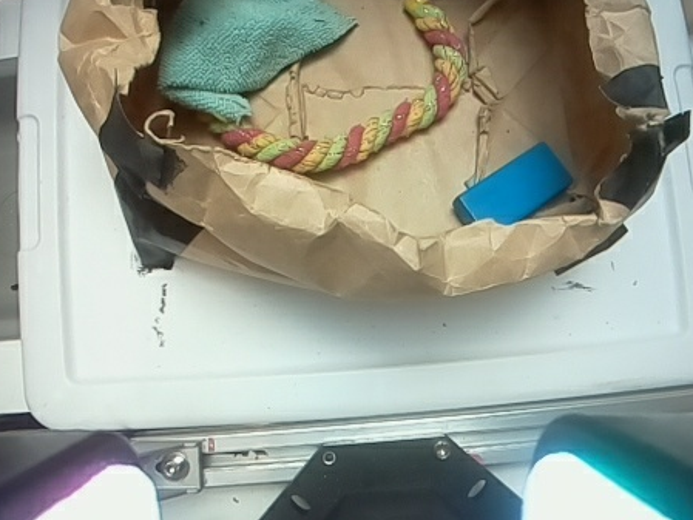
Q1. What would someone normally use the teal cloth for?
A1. A cloth like that is normally used for wiping or drying things.

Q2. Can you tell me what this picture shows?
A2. An open brown paper bag patched with black tape sits on a white plastic surface, holding a teal cloth, a colorful twisted rope and a blue block, with parts of a gripper along the bottom edge.

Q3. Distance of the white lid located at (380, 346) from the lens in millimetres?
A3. 286

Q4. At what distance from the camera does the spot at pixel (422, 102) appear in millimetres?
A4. 304

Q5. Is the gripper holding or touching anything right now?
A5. No, the gripper doesn't appear to be holding or touching anything.

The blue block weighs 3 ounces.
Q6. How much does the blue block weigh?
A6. 3 ounces

